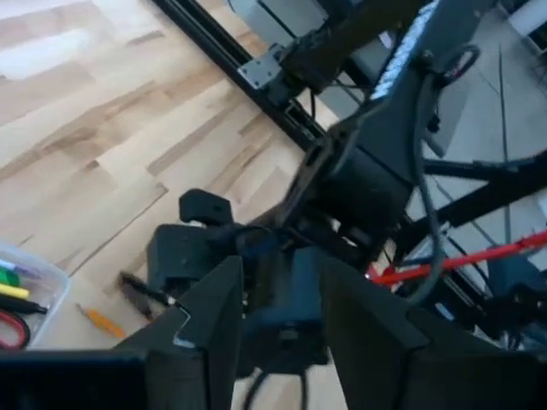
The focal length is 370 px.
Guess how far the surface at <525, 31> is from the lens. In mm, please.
5211 mm
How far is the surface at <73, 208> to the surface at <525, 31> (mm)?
6471 mm
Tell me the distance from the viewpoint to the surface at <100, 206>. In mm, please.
413 mm
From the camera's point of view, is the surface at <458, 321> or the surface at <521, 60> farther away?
the surface at <521, 60>
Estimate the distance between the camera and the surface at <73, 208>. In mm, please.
393 mm
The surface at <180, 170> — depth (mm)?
506 mm
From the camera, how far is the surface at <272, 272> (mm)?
244 mm
